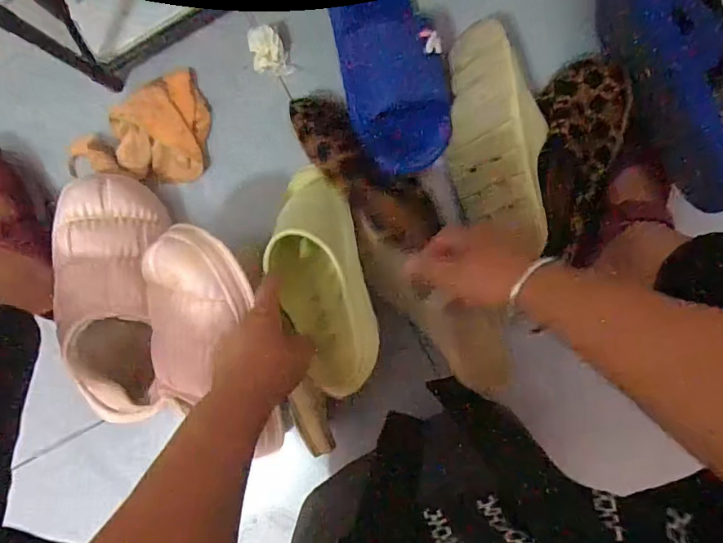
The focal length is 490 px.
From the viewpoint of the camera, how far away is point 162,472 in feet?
0.959

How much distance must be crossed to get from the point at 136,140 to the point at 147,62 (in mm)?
94

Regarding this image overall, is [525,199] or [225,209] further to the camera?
[225,209]

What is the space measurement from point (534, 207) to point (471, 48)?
0.180m

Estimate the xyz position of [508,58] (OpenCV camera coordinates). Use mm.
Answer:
(145, -210, 487)

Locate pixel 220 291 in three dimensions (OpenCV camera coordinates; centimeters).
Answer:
(-12.7, 1.8, 44.4)

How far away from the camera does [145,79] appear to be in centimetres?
57.5

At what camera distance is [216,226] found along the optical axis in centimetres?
63.5

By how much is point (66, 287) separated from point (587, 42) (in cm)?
61.5

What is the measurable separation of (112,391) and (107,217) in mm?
185

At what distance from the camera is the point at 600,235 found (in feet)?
1.666

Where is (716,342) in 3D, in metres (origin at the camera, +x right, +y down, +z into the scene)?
(0.188, 0.037, 0.262)

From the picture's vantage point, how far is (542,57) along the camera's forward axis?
0.577 meters

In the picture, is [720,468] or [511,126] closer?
[720,468]

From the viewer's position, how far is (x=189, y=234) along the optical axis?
17.53 inches

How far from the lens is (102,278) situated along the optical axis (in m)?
0.520

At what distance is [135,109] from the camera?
56.8 centimetres

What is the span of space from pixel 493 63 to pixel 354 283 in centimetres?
26.5

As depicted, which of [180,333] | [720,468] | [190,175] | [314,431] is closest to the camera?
[720,468]

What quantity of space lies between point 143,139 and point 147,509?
434 mm

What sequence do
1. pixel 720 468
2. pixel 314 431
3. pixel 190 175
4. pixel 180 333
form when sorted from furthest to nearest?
pixel 190 175 → pixel 314 431 → pixel 180 333 → pixel 720 468

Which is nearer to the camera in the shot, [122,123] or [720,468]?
[720,468]

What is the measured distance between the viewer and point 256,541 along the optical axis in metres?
0.604
